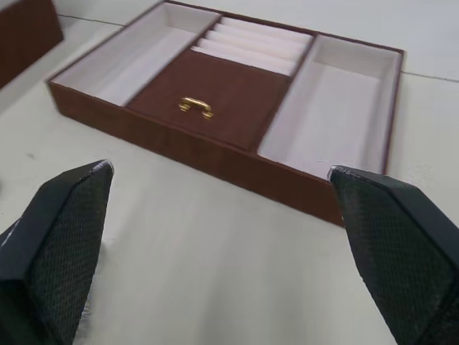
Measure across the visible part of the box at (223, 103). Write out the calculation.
Actual span ≈ 22.4 cm
Endpoints: (65, 68), (389, 141)
Apparent span = sqrt((389 - 65)^2 + (141 - 68)^2) = 332 px
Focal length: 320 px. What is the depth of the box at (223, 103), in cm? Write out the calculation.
Distance = focal length * actual span / apparent span = 320 * 22.4 / 332 = 21.6 cm
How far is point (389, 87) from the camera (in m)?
0.233
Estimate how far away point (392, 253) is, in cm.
7.1
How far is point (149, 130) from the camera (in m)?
0.203
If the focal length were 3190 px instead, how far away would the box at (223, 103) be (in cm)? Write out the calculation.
Distance = focal length * actual span / apparent span = 3190 * 22.4 / 332 = 215.2 cm
